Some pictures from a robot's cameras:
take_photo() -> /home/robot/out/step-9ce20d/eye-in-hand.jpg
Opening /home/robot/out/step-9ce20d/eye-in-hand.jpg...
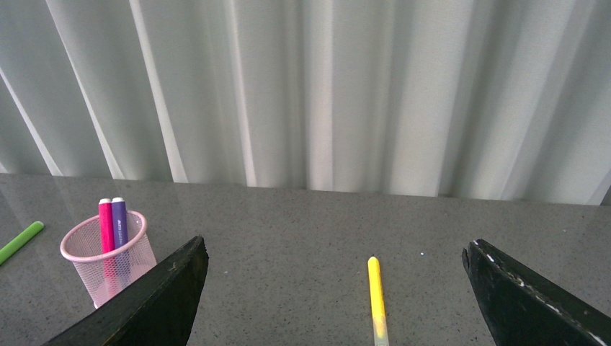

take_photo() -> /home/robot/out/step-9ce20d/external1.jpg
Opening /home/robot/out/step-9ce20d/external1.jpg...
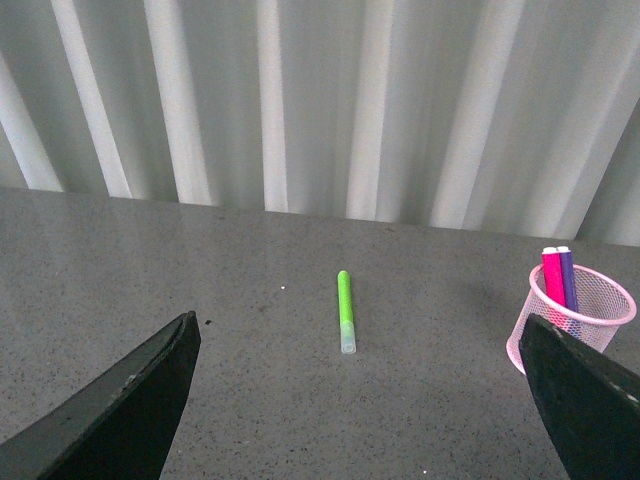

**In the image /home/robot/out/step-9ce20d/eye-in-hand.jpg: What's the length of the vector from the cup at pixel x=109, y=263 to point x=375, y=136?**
About 44.2cm, straight-line.

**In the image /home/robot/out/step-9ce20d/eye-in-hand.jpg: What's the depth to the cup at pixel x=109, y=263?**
I'd say 34.9cm.

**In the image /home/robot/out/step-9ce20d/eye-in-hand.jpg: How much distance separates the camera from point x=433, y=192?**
Maybe 62.7cm.

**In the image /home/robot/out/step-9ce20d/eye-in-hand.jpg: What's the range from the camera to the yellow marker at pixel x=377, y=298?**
About 40.1cm from the camera.

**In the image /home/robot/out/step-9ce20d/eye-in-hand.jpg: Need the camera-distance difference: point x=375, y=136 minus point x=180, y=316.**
The gap is 51.8cm.

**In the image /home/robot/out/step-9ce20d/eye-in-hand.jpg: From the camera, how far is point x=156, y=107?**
Point x=156, y=107 sits about 59.3cm away.

